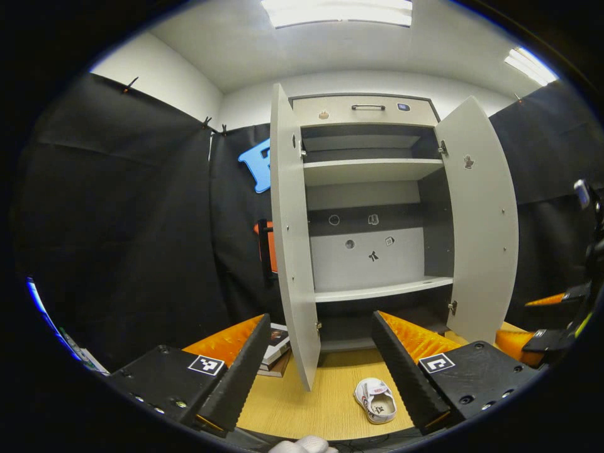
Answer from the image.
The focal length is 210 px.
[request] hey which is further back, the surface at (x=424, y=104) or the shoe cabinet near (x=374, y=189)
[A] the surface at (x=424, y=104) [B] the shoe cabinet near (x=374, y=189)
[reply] B
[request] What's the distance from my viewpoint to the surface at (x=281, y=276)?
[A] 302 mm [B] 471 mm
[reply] A
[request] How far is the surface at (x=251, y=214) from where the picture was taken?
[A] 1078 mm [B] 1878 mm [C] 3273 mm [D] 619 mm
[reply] A
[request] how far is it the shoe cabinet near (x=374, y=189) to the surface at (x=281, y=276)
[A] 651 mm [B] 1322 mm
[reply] A
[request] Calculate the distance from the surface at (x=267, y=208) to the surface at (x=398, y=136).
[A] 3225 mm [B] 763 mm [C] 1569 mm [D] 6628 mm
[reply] B
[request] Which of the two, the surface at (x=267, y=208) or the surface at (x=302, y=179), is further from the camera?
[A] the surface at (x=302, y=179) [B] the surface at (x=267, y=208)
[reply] B
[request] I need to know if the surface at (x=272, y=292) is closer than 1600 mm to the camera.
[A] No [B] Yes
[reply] B
